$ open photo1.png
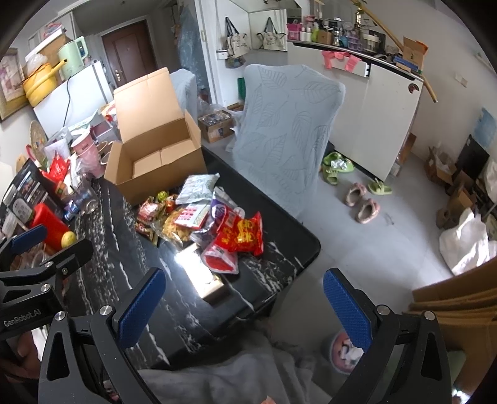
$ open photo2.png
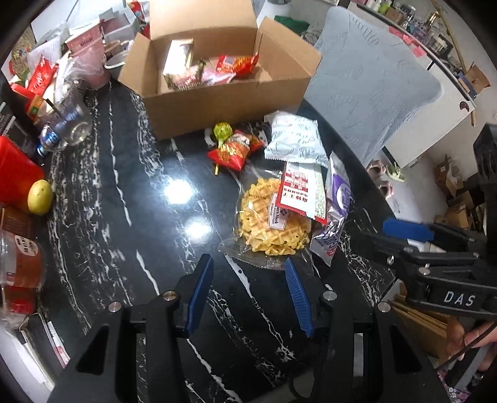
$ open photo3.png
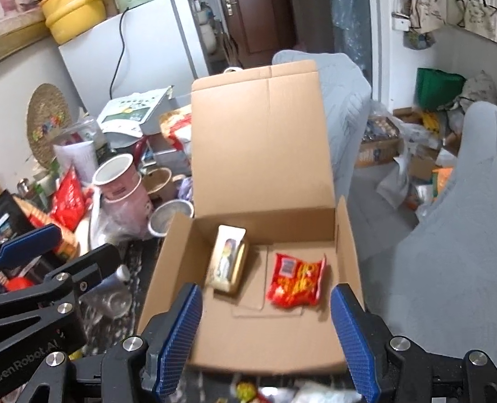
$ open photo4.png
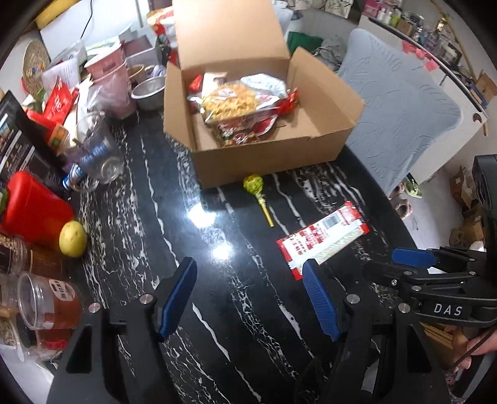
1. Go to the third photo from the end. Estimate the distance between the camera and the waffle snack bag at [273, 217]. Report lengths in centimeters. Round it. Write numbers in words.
Twenty centimetres
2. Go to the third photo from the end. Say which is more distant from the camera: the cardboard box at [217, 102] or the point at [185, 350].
The cardboard box at [217, 102]
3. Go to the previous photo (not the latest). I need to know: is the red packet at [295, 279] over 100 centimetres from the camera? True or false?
False
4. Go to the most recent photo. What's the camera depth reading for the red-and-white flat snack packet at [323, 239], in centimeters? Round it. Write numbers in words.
Twenty-four centimetres
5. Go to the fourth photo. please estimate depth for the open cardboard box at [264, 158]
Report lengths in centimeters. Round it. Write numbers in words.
Twenty-four centimetres
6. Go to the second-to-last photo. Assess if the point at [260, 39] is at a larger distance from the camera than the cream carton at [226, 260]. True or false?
True
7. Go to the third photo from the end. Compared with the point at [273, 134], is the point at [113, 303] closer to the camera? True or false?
True
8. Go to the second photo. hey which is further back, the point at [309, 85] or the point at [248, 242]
The point at [309, 85]
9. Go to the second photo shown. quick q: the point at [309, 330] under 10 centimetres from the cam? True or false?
True
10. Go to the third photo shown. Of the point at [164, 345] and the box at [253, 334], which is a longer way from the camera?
The box at [253, 334]
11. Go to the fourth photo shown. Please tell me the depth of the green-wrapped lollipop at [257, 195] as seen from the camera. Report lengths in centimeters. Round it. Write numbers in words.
Twenty-six centimetres
